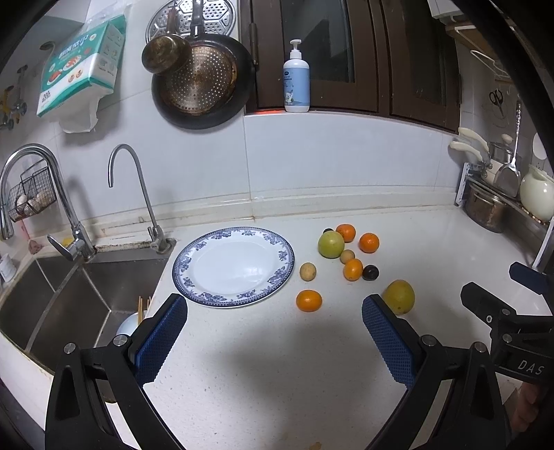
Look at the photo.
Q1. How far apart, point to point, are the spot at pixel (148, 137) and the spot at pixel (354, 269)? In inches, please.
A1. 20.4 in.

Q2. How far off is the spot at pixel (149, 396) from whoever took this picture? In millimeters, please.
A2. 164 mm.

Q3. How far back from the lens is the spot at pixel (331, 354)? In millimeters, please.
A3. 222 mm.

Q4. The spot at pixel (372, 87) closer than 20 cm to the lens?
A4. No.

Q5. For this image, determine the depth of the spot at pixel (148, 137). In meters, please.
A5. 0.401 m.

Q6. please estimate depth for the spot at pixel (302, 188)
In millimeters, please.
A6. 517 mm.

